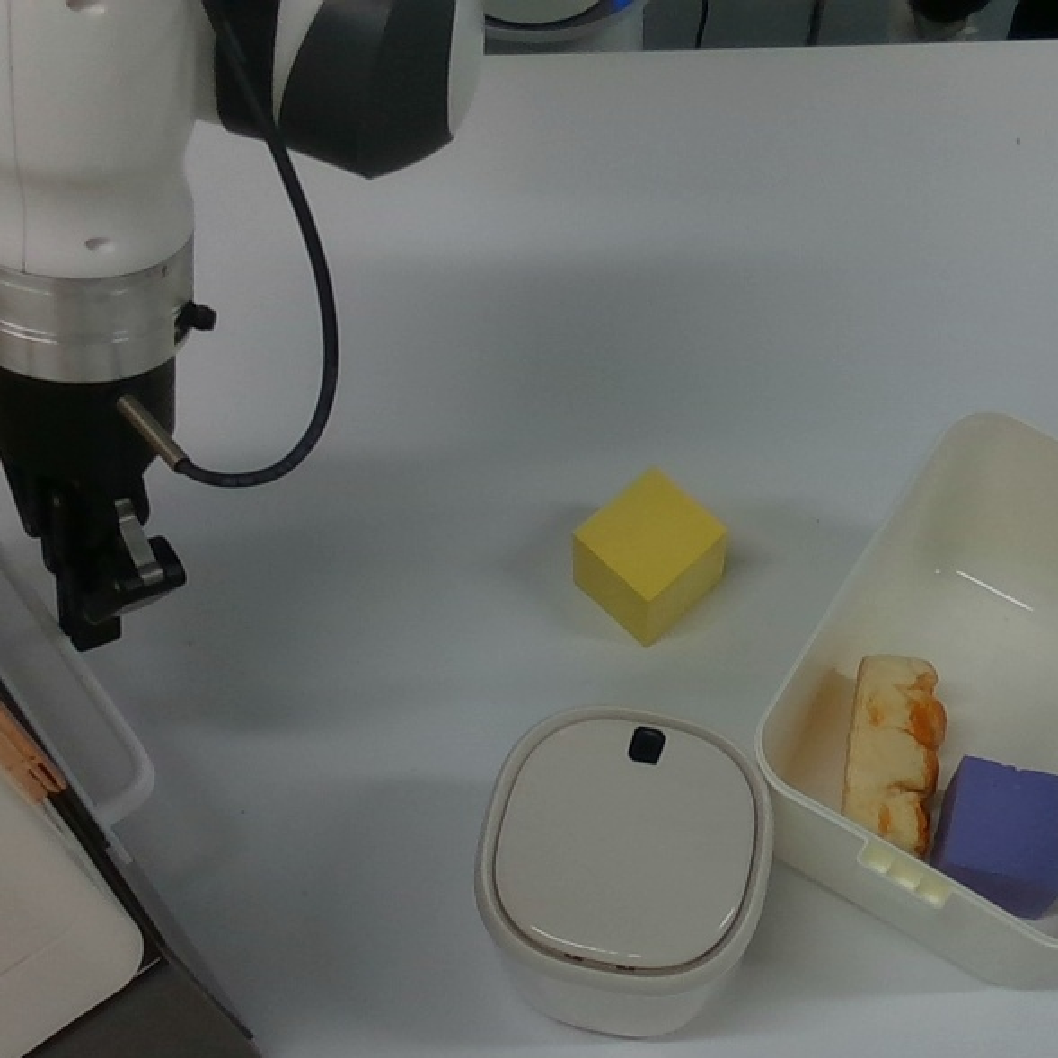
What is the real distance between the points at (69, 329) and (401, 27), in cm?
15.9
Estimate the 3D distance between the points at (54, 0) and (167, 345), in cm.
14.4
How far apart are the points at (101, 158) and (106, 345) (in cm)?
7.7
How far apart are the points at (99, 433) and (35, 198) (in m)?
0.109
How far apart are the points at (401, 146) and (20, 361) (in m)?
0.160
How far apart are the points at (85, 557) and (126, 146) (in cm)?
21.7
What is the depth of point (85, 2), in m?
0.486
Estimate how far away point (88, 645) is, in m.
0.730
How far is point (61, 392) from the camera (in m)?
0.603
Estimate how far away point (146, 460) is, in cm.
64.3
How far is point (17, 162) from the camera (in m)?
0.518
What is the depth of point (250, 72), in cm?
57.8
